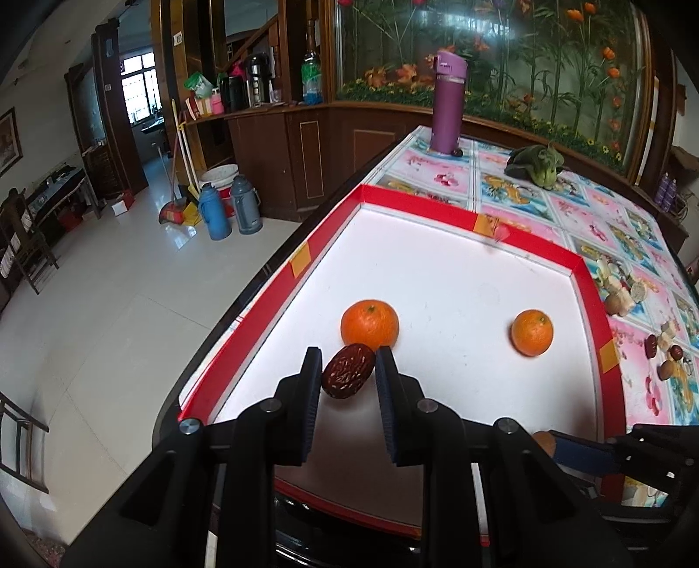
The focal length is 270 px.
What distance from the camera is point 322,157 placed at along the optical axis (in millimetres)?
1409

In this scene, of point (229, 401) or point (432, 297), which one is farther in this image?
point (432, 297)

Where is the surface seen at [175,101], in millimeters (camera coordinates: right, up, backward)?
(-1194, 1306, -1247)

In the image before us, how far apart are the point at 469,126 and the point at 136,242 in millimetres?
2381

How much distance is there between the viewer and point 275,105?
1.214m

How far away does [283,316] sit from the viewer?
0.181 metres

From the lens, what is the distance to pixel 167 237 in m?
1.623

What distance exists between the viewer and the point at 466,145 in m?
0.534

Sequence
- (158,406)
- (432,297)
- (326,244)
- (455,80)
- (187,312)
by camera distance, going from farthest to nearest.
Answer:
(187,312), (158,406), (455,80), (326,244), (432,297)

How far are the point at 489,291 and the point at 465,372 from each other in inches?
3.26

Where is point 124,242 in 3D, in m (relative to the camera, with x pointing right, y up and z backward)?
(-1.861, 0.382, -1.656)

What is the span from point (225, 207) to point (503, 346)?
1.725 m

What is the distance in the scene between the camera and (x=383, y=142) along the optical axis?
125.2 cm

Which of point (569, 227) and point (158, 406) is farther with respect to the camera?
point (158, 406)

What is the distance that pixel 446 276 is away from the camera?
0.210m

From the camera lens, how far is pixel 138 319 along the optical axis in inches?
43.68

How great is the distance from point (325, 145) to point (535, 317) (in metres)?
1.487

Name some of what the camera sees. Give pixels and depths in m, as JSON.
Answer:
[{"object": "tall purple flask", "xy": [448, 114], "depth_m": 0.421}, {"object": "wrinkly dark red dried jujube", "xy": [348, 377], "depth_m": 0.115}, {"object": "round orange tangerine", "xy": [369, 325], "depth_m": 0.141}]
